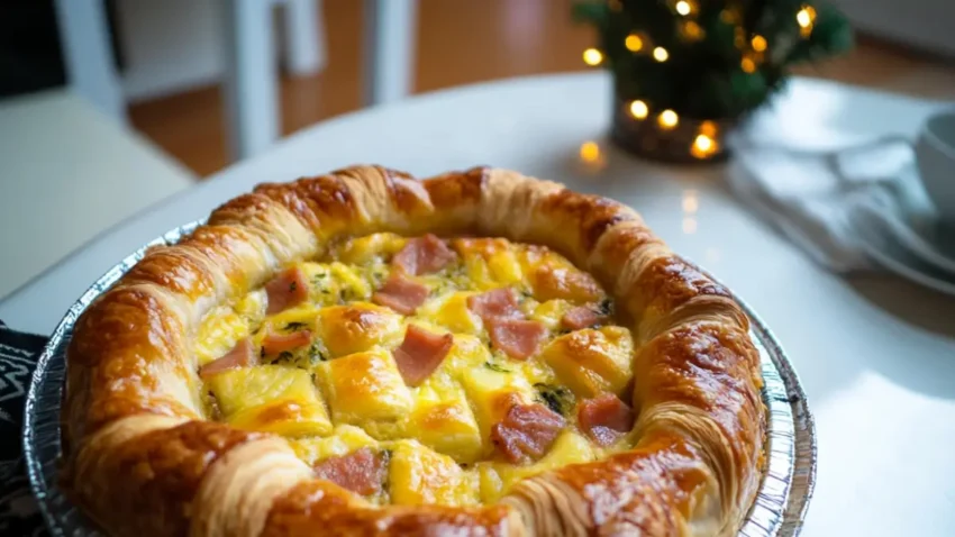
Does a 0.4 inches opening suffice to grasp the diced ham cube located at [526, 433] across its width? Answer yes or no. no
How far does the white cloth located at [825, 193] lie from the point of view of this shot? 24.1 inches
